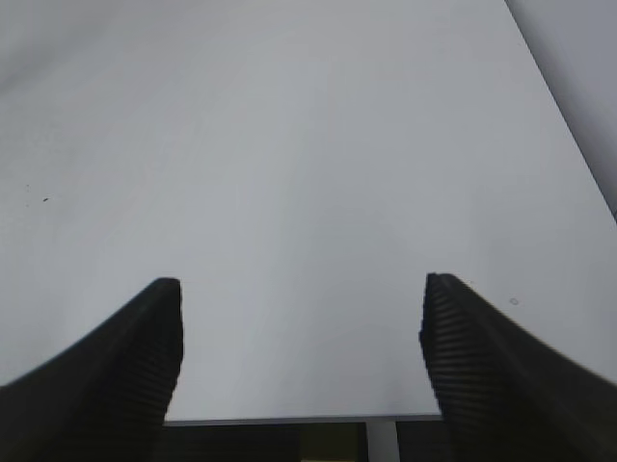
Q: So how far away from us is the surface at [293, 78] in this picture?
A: The surface at [293, 78] sits 52.2 cm from the camera.
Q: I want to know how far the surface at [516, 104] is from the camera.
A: From the look of it, the surface at [516, 104] is 51.5 cm from the camera.
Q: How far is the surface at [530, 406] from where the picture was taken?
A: The surface at [530, 406] is at a depth of 7.0 cm.
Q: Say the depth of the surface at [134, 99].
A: The photo places the surface at [134, 99] at a depth of 48.8 cm.
